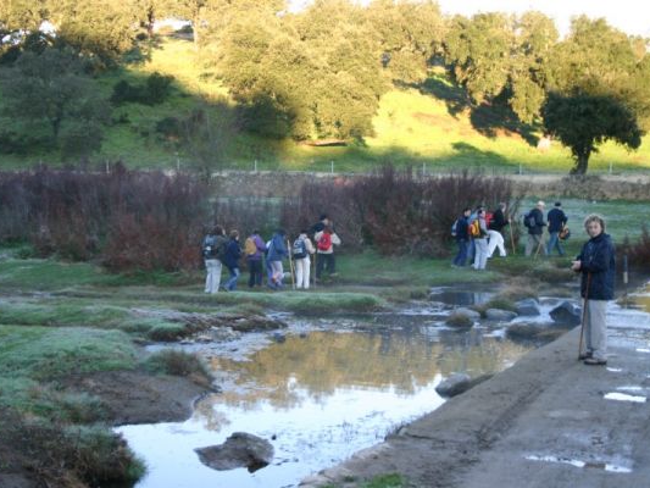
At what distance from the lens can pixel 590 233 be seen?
1357cm

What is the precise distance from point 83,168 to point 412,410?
29.0 m

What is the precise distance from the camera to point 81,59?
67.4m

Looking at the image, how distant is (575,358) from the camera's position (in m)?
14.4

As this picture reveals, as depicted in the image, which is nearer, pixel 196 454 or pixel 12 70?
pixel 196 454

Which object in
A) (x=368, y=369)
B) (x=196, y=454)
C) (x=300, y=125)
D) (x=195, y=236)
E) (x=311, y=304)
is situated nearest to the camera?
(x=196, y=454)

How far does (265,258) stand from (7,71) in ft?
160

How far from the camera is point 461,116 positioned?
79.0m

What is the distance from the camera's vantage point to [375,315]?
2272 cm

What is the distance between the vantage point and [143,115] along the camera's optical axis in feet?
217

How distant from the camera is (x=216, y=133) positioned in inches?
1654

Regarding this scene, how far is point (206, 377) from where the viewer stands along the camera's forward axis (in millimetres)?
14983

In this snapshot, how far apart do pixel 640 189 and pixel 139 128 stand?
31.4m

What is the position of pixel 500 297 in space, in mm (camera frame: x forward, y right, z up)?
(23845, 4104, -1240)

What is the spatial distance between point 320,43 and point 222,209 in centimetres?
3835

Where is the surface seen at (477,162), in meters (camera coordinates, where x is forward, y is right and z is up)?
(64.40, 9.63, 5.12)

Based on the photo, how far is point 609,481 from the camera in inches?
339

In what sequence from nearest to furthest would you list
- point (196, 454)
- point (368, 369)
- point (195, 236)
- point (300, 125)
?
point (196, 454), point (368, 369), point (195, 236), point (300, 125)

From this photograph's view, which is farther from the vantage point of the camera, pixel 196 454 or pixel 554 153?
pixel 554 153

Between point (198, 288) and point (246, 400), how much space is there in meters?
13.4

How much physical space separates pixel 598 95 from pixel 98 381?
163 feet

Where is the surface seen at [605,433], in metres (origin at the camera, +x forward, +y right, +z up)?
(10.17, 2.79, -1.89)

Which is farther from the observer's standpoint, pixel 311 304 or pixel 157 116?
pixel 157 116
